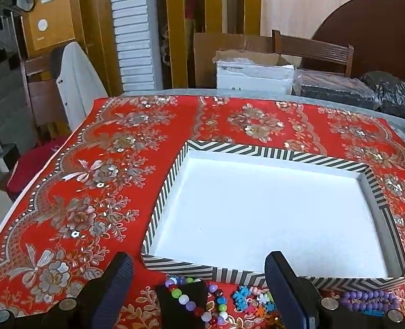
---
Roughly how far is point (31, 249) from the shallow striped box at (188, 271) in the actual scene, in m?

0.238

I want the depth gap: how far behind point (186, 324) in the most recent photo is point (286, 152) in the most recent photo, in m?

0.200

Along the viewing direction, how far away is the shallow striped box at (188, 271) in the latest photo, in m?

0.237

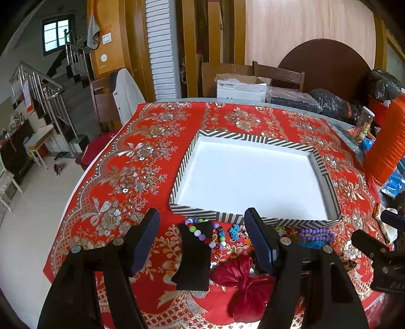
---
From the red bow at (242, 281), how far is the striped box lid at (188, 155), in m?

0.263

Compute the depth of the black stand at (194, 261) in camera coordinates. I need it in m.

0.189

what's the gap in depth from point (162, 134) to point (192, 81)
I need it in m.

0.580

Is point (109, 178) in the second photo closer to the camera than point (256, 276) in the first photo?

no

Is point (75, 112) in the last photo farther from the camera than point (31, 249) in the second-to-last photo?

yes

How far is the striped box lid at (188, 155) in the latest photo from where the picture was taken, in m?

0.338

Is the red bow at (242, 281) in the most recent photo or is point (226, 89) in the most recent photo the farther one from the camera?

point (226, 89) in the most recent photo

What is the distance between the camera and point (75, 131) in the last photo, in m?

1.618

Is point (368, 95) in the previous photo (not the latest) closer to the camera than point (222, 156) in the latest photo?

no

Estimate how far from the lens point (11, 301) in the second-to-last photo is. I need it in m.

0.205

